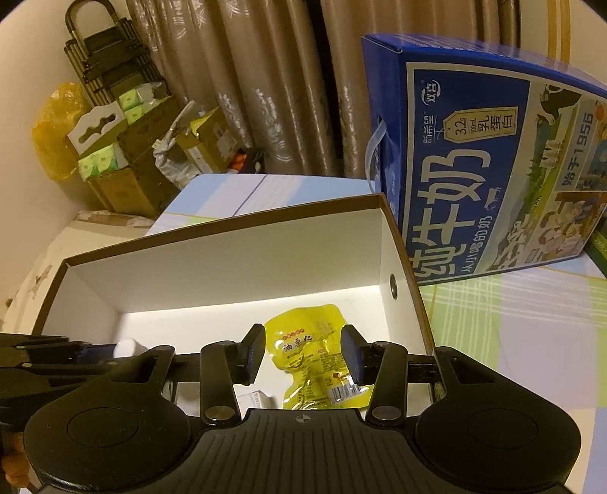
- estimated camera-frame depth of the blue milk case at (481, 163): 16.2 cm
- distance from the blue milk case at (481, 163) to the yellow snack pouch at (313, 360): 20.5 cm
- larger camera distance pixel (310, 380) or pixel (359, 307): pixel (359, 307)
